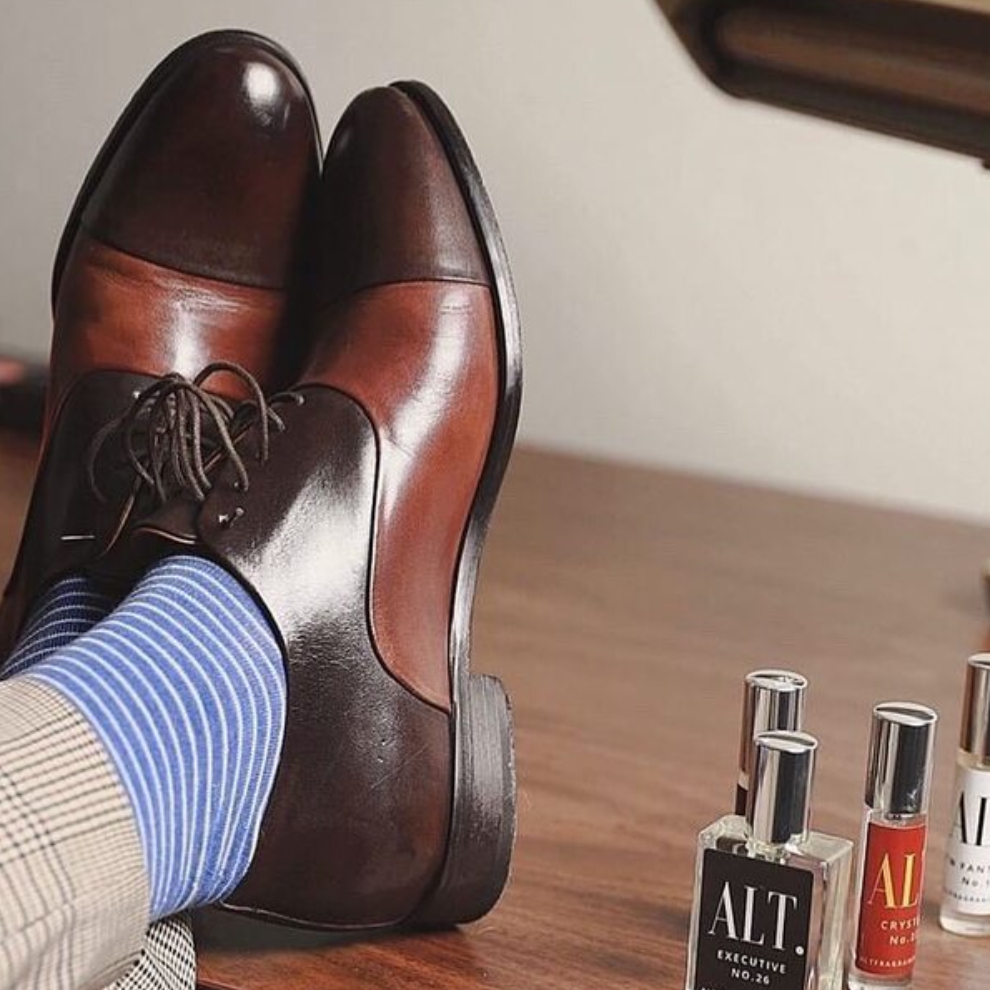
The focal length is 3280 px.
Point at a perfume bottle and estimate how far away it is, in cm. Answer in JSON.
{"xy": [769, 900], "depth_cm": 102.3}
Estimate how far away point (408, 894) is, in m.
1.08
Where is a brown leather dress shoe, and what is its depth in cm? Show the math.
Location: (378, 536)
Edge pixels: (358, 929), (405, 84)
Span in pixels = √((405 − 358)² + (929 − 84)²) = 846 px
Actual span ≈ 28.1 cm
Depth = focal length × actual span / span in pixels = 3280 × 28.1 / 846 = 108.9 cm
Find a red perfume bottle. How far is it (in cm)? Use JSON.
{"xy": [891, 849], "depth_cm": 104.8}
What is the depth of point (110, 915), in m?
0.95
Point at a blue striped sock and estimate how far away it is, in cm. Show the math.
Location: (183, 721)
Edge pixels: (163, 561), (203, 904)
Span in pixels = √((203 − 163)² + (904 − 561)²) = 345 px
Actual span ≈ 10.7 cm
Depth = focal length × actual span / span in pixels = 3280 × 10.7 / 345 = 101.7 cm
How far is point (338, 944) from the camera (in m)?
1.10
